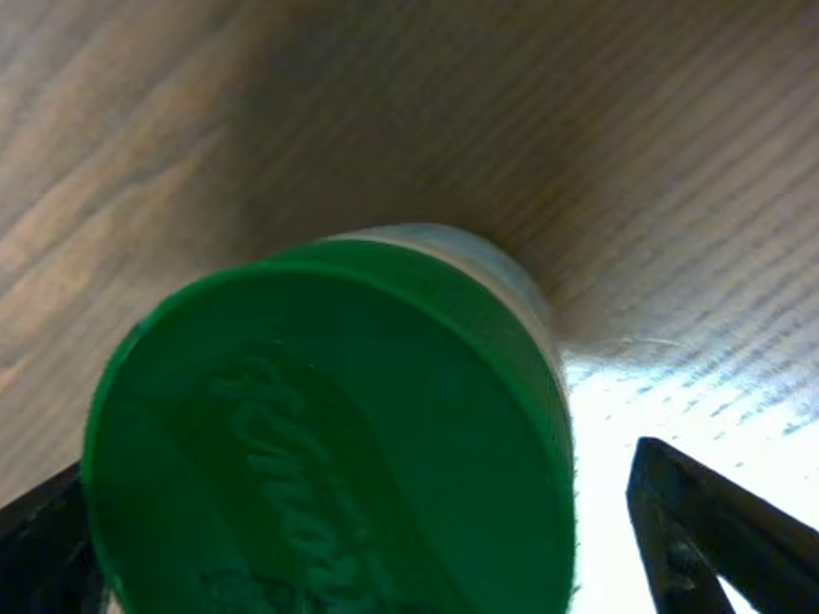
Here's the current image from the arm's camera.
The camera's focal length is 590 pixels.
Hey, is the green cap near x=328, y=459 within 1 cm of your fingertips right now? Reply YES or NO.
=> NO
